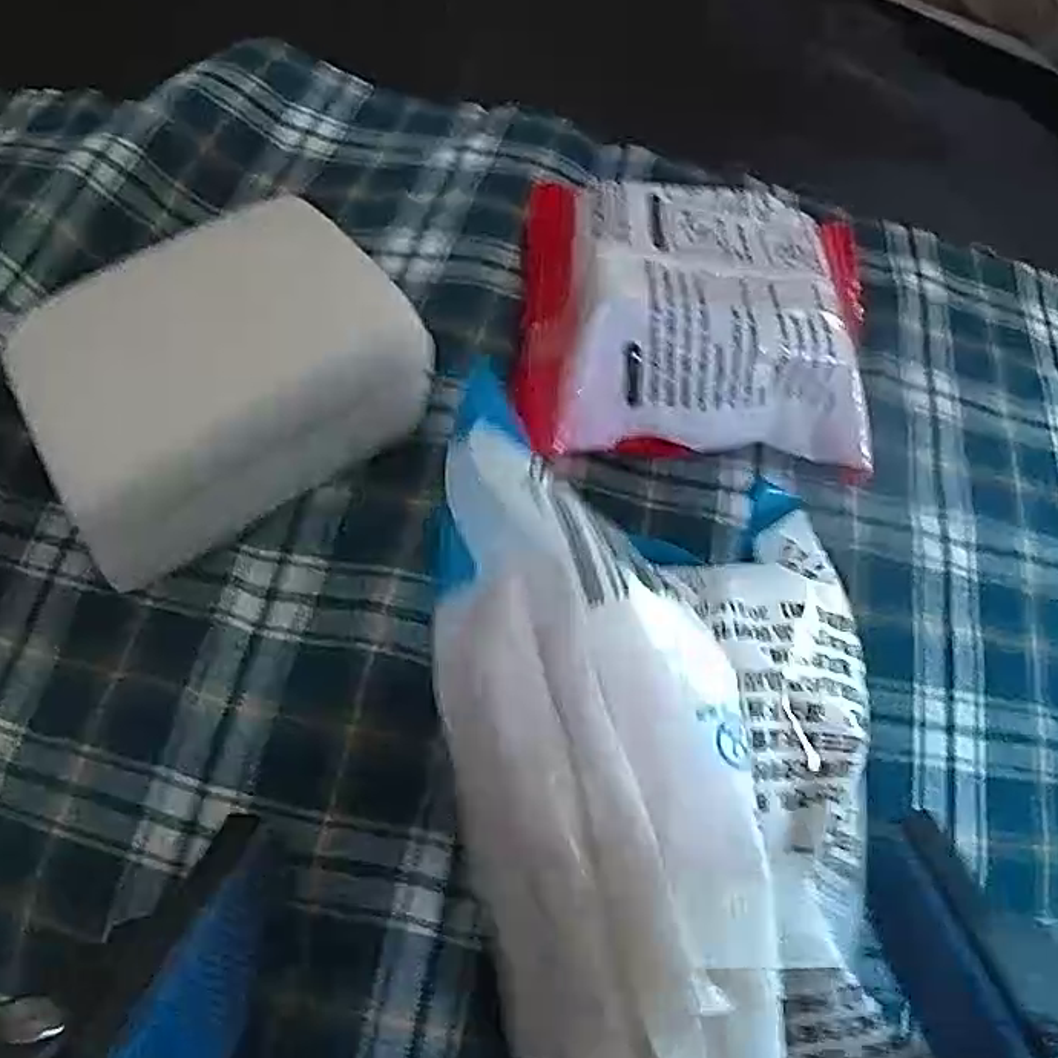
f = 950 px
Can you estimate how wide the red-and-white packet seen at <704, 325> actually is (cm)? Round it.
6 centimeters.
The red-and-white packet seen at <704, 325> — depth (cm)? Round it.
16 centimeters.
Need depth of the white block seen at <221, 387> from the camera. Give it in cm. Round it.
13 centimeters.
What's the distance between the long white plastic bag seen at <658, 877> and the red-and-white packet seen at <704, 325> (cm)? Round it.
10 centimeters.
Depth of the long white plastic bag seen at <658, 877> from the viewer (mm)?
88 millimeters.
